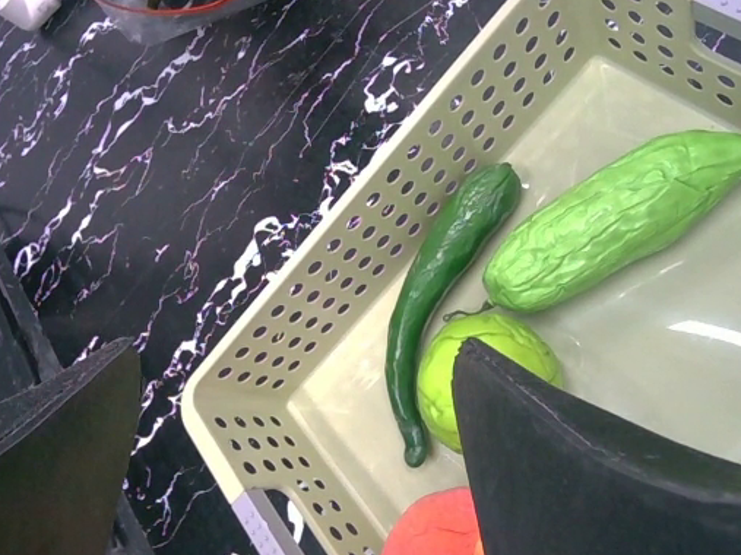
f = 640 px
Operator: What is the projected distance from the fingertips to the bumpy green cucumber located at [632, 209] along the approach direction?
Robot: 10.9cm more.
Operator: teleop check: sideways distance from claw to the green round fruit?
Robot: 9.4cm to the right, approximately.
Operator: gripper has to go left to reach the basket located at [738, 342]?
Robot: no
